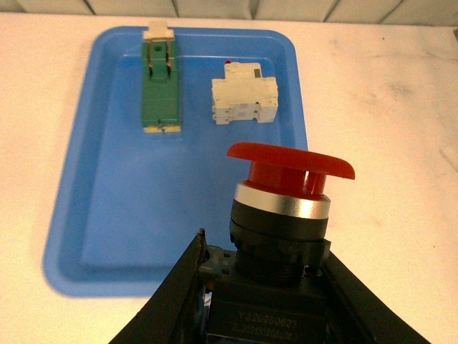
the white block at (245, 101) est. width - 77 mm
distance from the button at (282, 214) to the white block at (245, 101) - 270 mm
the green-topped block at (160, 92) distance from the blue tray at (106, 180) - 118 mm
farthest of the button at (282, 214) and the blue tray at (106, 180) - the blue tray
